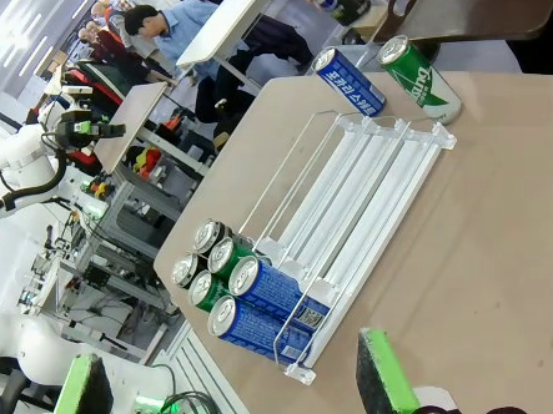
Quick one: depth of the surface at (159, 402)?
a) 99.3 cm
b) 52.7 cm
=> a)
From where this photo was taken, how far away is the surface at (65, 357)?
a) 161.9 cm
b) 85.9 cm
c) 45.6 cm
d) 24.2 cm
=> b)
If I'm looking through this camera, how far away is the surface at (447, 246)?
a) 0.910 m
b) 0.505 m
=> b)
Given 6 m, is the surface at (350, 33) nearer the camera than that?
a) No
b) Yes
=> b)
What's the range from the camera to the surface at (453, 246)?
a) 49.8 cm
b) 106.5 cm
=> a)
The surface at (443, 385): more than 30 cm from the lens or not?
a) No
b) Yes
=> b)
